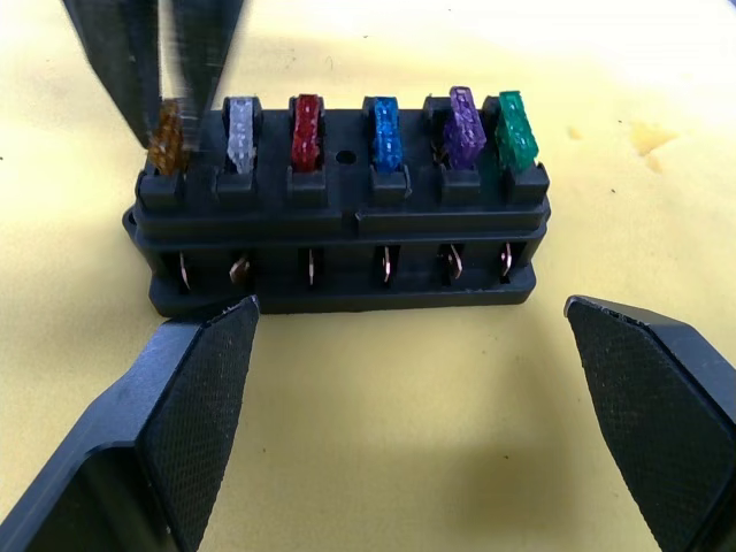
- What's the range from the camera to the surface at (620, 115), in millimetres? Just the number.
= 174
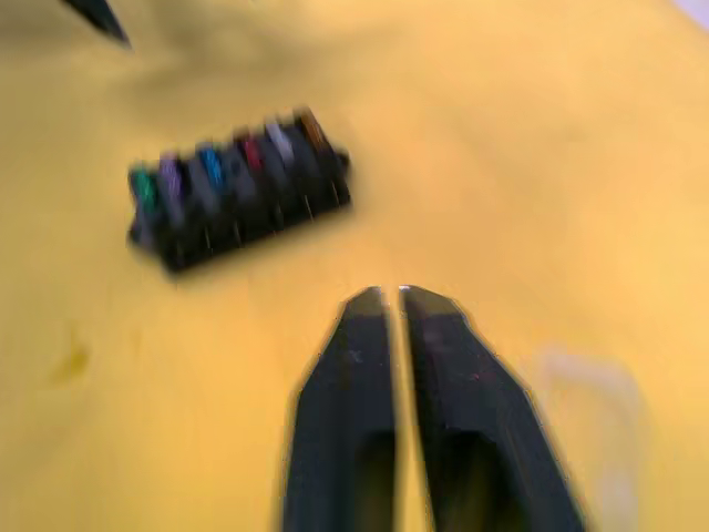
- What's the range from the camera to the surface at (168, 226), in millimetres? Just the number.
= 176
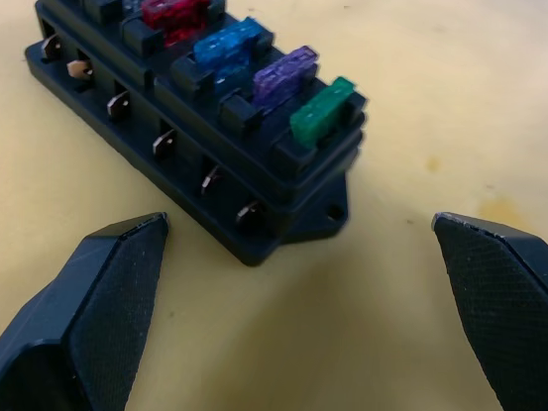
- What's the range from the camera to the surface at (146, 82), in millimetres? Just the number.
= 97
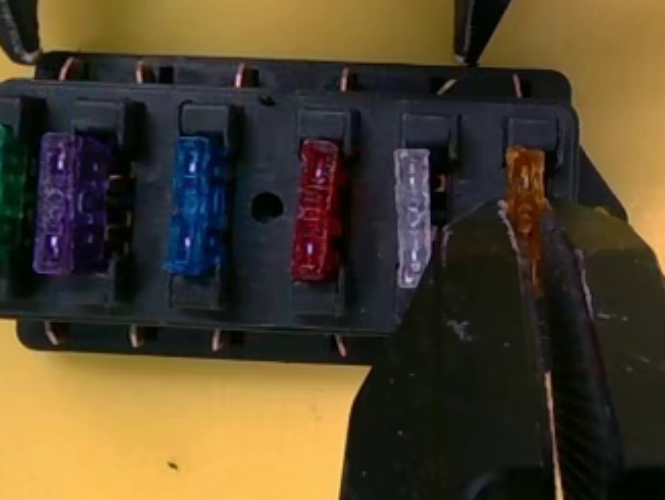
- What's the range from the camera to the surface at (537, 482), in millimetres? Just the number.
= 59
